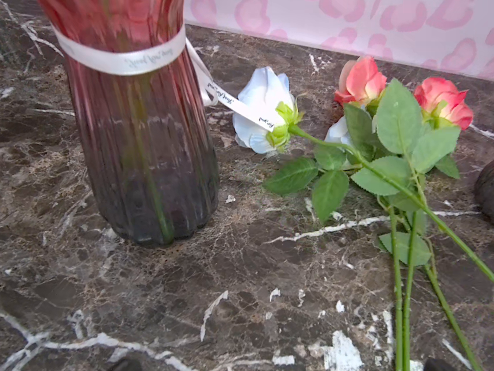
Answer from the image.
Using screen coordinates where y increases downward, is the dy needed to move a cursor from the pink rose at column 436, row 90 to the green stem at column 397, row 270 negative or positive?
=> positive
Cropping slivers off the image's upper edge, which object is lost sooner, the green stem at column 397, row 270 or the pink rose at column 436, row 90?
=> the pink rose
